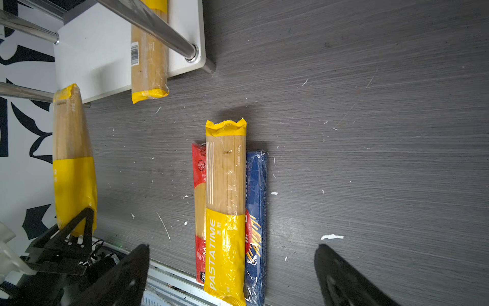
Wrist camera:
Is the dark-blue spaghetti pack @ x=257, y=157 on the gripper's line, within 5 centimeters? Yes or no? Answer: no
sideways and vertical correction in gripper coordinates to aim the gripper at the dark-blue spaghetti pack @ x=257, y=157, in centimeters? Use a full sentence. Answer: The in-plane displacement from the gripper axis to the dark-blue spaghetti pack @ x=257, y=157 amounts to 3.3 centimeters to the right and 5.5 centimeters down.
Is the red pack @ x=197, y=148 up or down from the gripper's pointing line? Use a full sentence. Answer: In the gripper's frame, the vertical direction toward the red pack @ x=197, y=148 is down.
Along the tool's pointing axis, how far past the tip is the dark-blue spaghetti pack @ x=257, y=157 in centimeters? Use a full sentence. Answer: Depth-wise, along the approach, the dark-blue spaghetti pack @ x=257, y=157 lies in front of the fingers by 21.0 centimeters.
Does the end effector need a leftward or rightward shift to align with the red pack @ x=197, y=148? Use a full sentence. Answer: To reach the red pack @ x=197, y=148, the hand has to go left.
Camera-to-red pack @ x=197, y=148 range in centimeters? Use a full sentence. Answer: The red pack @ x=197, y=148 is at a depth of 37.2 centimeters.
